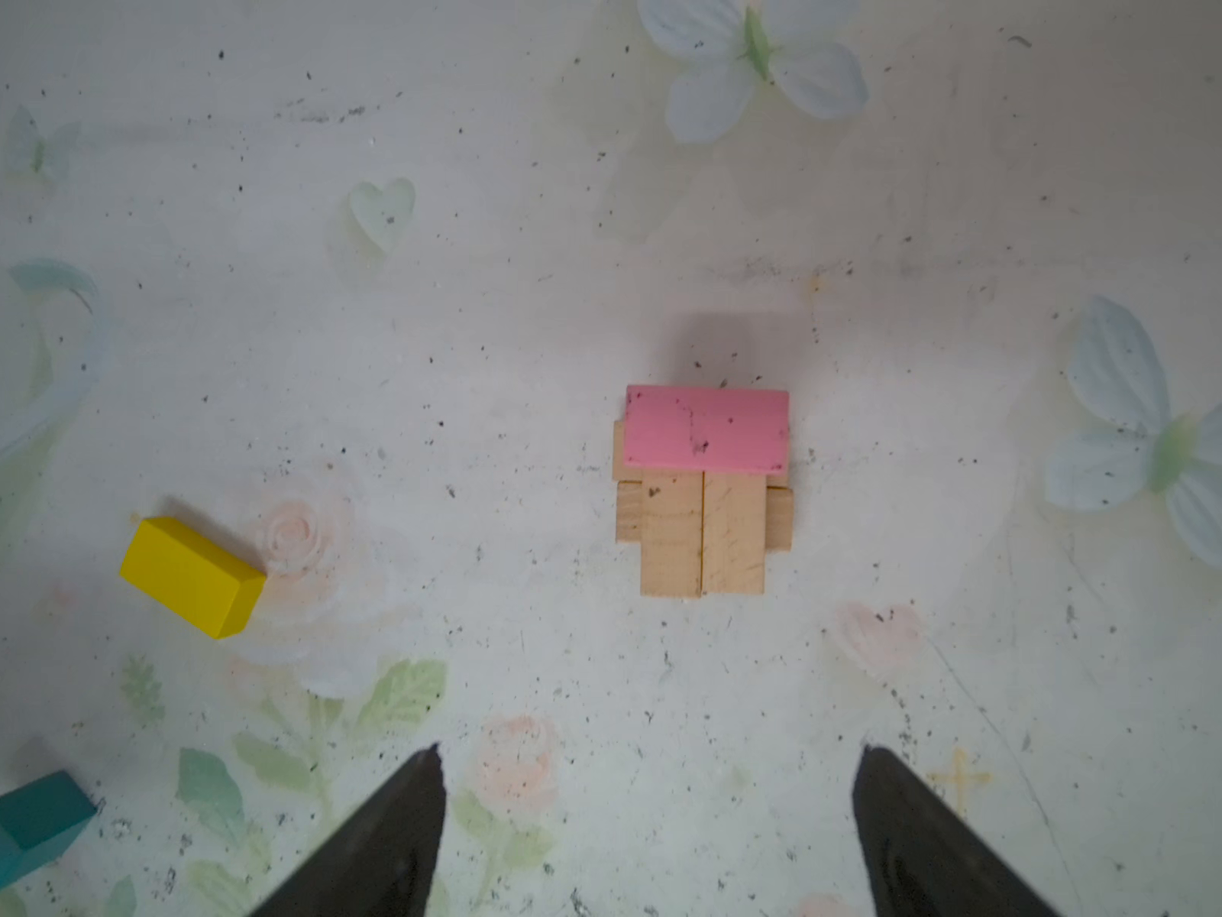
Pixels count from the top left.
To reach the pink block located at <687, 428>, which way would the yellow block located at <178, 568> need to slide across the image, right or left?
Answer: right
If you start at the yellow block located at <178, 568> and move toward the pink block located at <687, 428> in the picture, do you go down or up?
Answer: up
